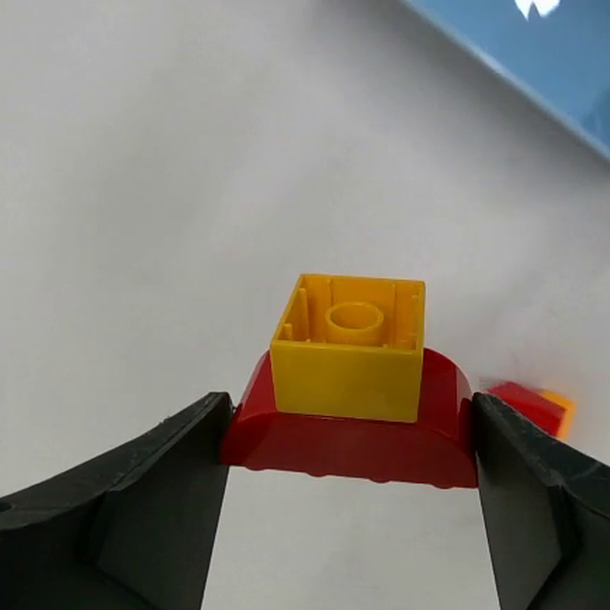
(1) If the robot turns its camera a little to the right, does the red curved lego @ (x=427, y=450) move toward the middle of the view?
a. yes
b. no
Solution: a
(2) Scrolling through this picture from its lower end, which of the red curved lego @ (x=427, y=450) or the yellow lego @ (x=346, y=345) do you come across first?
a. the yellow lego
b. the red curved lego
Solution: b
